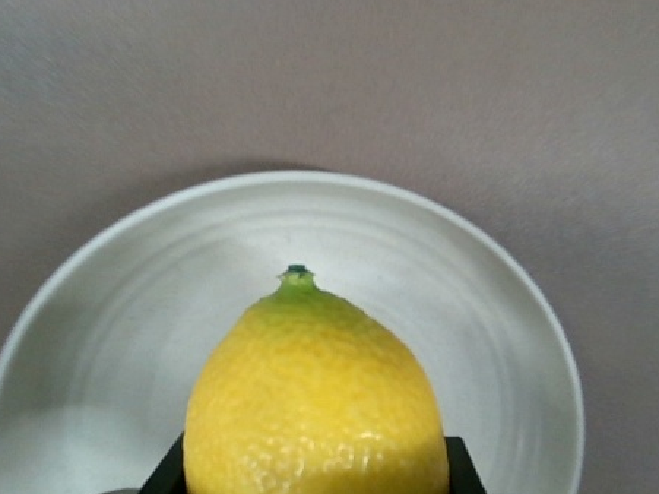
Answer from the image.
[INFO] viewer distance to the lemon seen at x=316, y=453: 113 mm.
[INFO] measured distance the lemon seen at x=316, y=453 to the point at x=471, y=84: 134 mm.
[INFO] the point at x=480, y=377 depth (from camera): 200 mm.
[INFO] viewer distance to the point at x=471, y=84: 191 mm.
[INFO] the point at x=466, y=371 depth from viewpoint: 200 mm.
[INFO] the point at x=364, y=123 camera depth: 191 mm.
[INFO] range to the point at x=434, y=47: 188 mm.
